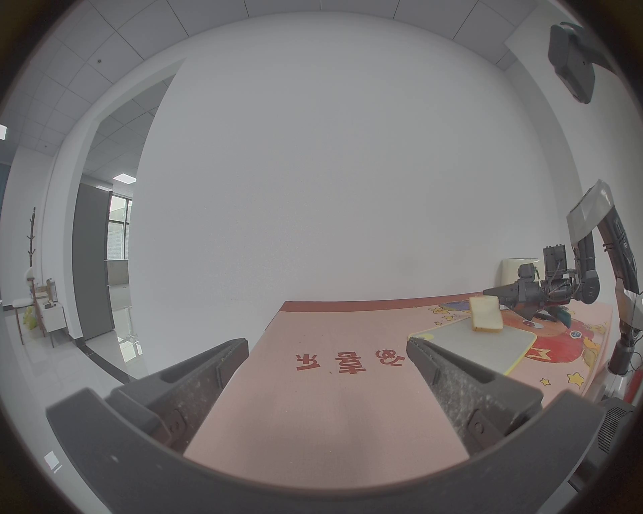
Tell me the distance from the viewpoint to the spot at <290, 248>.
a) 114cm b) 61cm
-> b
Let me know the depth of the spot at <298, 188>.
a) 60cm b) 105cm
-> a
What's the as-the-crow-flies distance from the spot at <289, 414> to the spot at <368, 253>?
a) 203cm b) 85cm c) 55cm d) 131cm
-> c
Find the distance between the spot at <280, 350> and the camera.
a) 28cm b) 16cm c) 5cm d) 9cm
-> a
